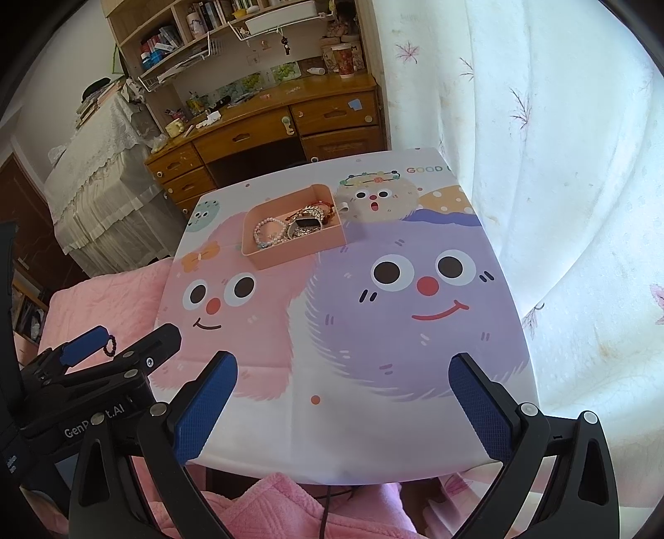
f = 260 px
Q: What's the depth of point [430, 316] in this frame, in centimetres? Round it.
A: 34 centimetres, roughly.
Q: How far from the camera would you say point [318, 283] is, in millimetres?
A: 404 millimetres, roughly.
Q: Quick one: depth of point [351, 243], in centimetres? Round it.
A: Roughly 43 centimetres.
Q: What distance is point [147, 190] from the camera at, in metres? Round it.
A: I'd say 1.05 metres.
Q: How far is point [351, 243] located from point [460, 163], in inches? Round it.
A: Close to 11 inches.
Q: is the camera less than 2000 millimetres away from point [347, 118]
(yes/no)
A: yes
